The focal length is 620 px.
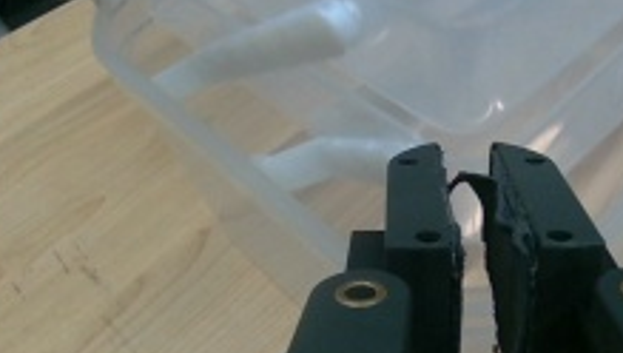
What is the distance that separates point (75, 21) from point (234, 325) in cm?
27.7

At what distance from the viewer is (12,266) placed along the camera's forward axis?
11.97 inches

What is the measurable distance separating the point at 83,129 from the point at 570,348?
0.325 meters

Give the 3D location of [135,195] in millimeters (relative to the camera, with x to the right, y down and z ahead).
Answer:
(-82, 10, 318)

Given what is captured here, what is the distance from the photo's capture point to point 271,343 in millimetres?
243

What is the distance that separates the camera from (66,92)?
389 millimetres

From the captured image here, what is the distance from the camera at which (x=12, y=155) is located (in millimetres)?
360

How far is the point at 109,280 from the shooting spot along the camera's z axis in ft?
0.934

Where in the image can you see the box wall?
(291, 157)

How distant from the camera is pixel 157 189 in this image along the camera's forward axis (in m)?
0.317

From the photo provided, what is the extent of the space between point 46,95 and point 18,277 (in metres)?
0.133

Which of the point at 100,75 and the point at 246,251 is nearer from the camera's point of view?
the point at 246,251

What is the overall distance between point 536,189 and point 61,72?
14.31 inches

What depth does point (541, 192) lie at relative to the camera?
0.095m

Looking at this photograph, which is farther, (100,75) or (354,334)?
(100,75)

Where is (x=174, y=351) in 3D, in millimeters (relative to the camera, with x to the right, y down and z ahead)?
(-52, 69, 251)

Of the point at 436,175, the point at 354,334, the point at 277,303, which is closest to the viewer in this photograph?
the point at 354,334

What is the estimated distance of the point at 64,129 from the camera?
36.6 cm
